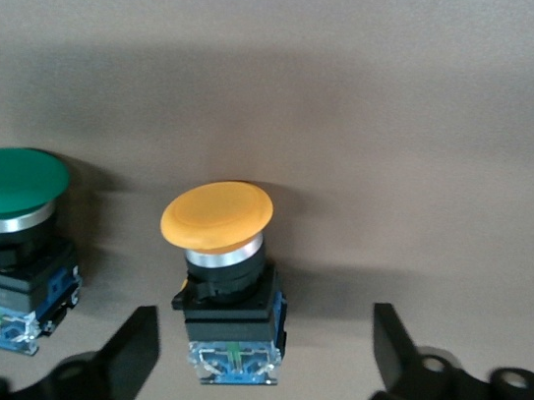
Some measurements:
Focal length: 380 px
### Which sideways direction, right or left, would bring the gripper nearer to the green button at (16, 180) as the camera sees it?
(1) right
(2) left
2

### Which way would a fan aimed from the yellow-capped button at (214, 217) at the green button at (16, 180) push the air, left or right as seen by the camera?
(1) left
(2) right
1

